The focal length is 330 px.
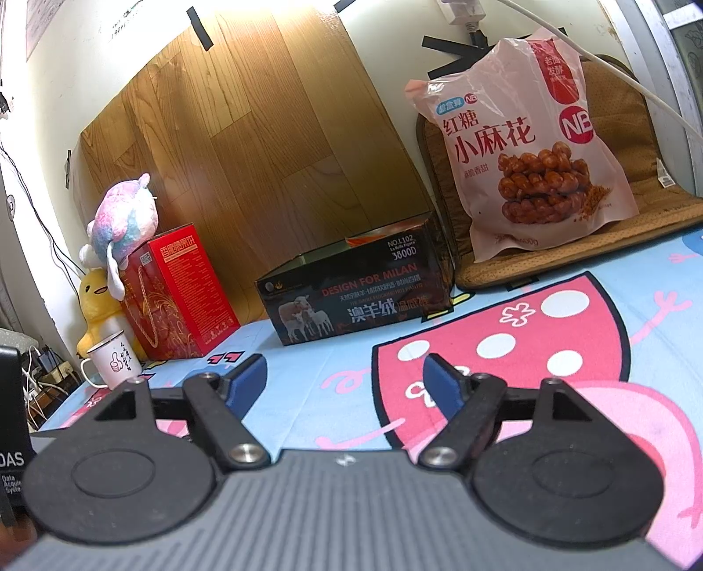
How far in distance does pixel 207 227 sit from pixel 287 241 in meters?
0.165

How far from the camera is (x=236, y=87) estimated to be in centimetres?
43.6

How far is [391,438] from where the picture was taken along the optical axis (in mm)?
178

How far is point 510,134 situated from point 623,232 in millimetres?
163

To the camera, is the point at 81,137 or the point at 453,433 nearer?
the point at 453,433

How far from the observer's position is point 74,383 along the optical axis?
0.639 metres

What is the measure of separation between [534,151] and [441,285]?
182 mm

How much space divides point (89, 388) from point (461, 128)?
32.49 inches

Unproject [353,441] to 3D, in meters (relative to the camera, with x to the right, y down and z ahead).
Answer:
(0.005, 0.100, 0.189)

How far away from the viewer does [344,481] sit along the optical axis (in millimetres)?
49

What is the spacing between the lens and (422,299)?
12.39 inches

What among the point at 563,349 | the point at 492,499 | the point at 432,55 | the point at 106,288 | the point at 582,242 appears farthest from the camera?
the point at 106,288

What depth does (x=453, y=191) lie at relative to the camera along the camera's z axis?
42.2 cm

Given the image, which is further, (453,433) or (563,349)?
(563,349)

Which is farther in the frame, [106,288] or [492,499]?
[106,288]

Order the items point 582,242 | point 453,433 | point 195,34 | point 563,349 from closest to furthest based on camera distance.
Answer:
point 453,433, point 563,349, point 582,242, point 195,34

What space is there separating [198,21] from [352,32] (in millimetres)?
297

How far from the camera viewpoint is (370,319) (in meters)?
0.339

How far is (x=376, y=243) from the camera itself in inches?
12.23

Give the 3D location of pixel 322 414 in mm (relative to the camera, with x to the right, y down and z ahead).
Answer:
(-17, 98, 231)

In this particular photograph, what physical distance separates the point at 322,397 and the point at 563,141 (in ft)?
1.148

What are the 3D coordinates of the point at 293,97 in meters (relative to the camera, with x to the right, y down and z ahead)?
(-0.075, -0.270, 0.417)

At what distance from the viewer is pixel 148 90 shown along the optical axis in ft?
1.562
